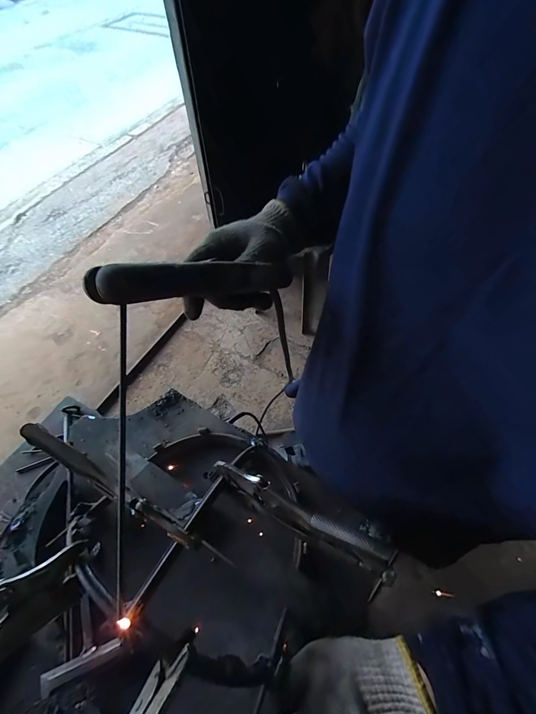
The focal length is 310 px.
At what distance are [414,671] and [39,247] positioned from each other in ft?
9.21

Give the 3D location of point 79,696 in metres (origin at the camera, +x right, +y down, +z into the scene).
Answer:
(-0.195, 0.351, 0.317)

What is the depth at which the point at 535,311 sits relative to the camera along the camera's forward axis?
5.69 inches

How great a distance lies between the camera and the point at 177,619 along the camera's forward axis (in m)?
0.32

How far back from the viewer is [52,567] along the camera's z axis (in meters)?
0.25

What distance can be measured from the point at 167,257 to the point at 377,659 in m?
2.04

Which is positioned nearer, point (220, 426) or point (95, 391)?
point (220, 426)

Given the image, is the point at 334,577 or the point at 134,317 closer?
the point at 334,577

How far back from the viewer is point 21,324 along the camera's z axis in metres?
1.82

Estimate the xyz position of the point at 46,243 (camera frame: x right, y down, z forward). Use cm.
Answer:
(-159.6, -81.5, 220.5)

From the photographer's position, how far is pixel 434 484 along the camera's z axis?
225mm

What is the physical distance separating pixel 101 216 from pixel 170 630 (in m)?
2.70

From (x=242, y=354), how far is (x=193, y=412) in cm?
101.0

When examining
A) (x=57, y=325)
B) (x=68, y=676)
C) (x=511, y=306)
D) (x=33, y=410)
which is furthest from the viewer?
(x=57, y=325)

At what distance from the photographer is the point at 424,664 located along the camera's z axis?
23.2 centimetres

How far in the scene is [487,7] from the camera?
0.459 ft

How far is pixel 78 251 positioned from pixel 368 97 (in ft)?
7.99

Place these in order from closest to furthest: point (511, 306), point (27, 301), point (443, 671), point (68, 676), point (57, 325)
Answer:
point (511, 306)
point (443, 671)
point (68, 676)
point (57, 325)
point (27, 301)

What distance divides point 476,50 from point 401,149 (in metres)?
0.05

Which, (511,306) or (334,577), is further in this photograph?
(334,577)

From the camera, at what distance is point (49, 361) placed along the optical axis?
156.9 cm

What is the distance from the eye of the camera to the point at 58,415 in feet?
2.49

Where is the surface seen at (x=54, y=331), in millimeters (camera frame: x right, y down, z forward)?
(-1171, -142, 1677)
